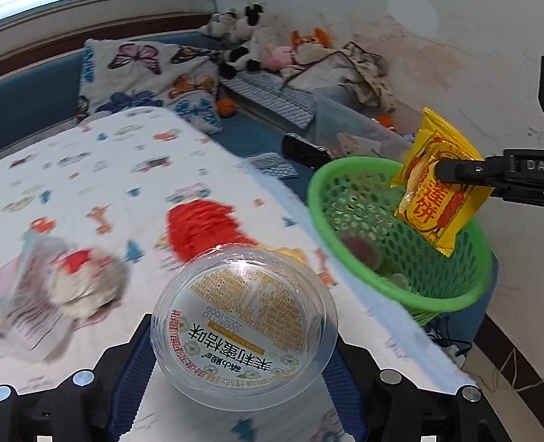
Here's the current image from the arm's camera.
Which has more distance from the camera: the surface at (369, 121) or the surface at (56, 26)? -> the surface at (56, 26)
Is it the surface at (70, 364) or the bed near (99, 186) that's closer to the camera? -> the surface at (70, 364)
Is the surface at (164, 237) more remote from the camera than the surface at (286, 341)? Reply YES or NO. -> YES
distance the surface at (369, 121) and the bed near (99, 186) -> approximately 653 millimeters
